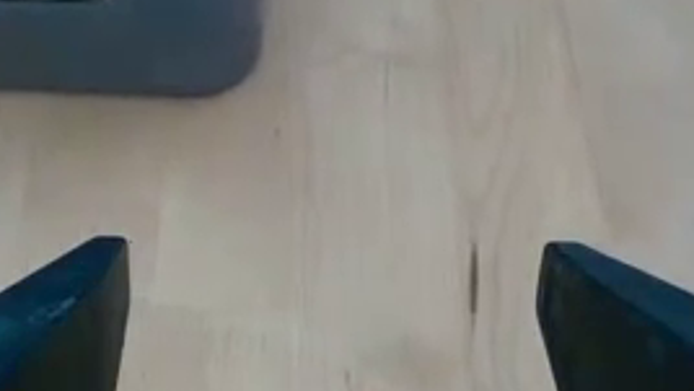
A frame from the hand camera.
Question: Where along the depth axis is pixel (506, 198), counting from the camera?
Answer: 27.4 centimeters

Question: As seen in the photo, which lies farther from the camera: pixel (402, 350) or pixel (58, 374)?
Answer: pixel (402, 350)

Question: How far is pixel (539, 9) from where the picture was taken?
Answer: 31.9 centimeters

